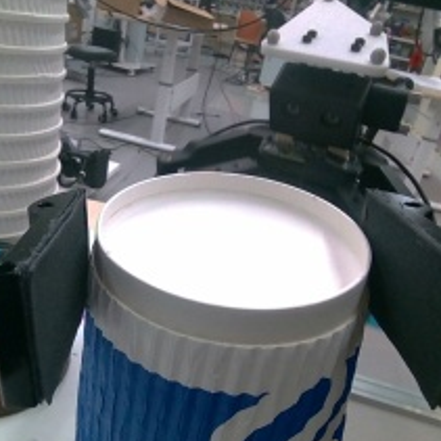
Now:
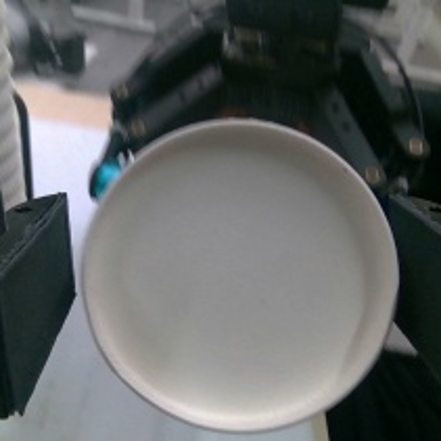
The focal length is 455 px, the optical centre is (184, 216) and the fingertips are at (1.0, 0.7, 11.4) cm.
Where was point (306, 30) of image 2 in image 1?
[332, 137]
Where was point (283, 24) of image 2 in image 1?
[312, 128]
